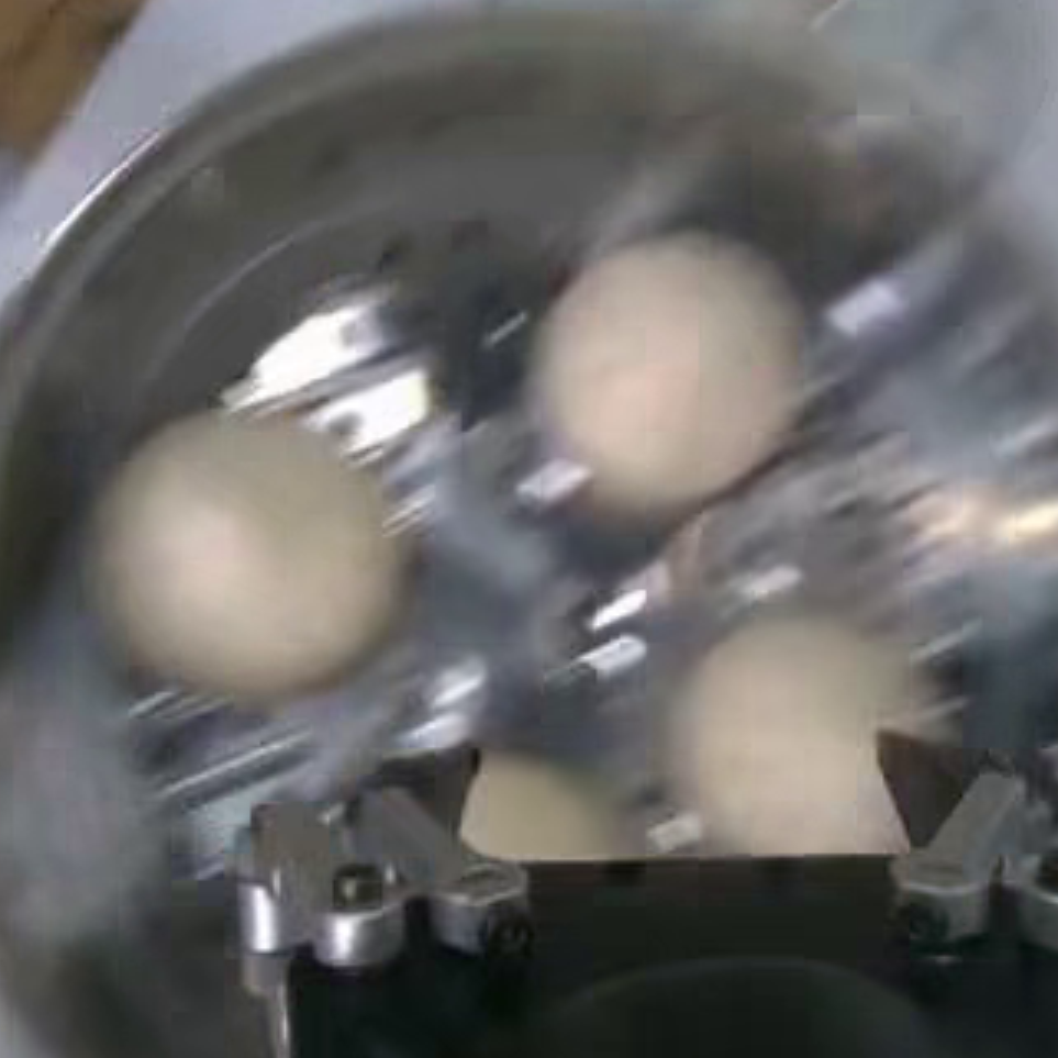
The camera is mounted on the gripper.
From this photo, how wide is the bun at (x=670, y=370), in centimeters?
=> roughly 7.7 centimeters
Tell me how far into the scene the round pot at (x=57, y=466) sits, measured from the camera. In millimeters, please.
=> Estimated at 263 millimeters.
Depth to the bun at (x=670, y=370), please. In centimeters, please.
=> 28.9 centimeters.
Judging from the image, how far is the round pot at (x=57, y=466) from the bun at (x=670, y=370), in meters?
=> I'd say 0.154 meters.
